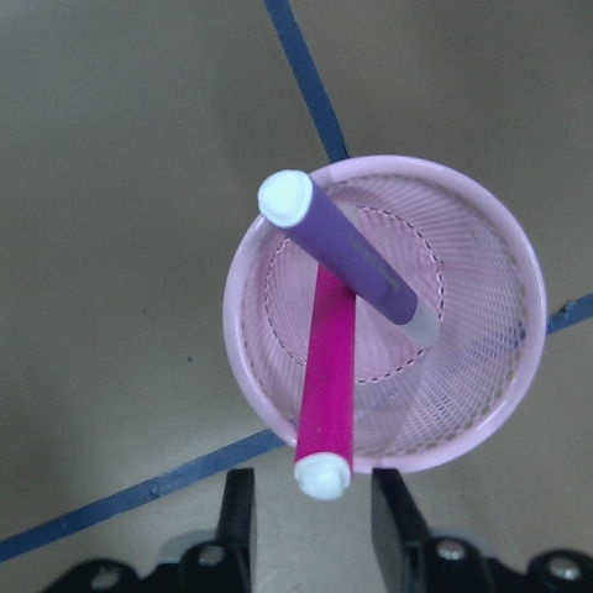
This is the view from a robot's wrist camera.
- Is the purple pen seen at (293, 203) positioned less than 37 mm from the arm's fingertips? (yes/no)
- No.
